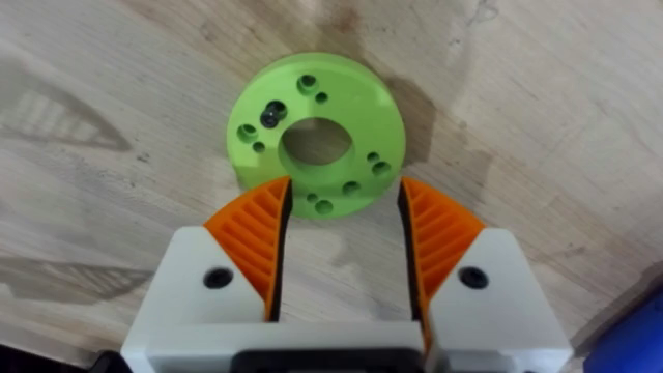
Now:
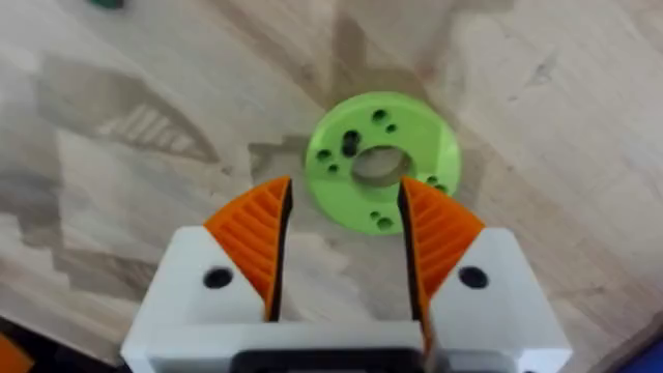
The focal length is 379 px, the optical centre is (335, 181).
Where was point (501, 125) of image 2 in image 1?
[446, 76]
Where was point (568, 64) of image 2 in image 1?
out of view
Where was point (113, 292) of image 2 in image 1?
[58, 297]
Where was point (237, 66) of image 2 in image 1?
[124, 35]
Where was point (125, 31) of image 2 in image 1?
out of view
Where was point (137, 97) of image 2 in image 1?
[21, 84]
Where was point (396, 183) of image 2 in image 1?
[334, 155]
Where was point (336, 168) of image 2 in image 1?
[261, 145]
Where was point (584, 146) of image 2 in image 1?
[546, 91]
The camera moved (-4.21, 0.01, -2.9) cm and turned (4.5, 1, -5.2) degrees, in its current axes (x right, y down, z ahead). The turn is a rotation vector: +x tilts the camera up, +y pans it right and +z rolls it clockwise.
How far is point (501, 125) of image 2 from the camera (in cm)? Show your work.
Same point in image 1: (446, 76)
Lens distortion: small
Without the rotation = (446, 76) rotated by (-4.5, -1, 5.2) degrees = (445, 118)
Shift in x = 445 − 501 = -56 px
Pixels from centre = 445 − 335 = 110 px
Depth = (focal length × move right − pixels from centre × move ahead) ÷ shift = (379 × (-4.21) − 110 × (-2.9)) ÷ (-56) = (-1595.59 − (-319)) ÷ (-56) = -1276.59 ÷ (-56) = 22.8 cm
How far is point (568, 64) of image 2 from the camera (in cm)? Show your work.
Same point in image 1: out of view, so can't triangulate
Estimated depth ≈ 20.6 cm
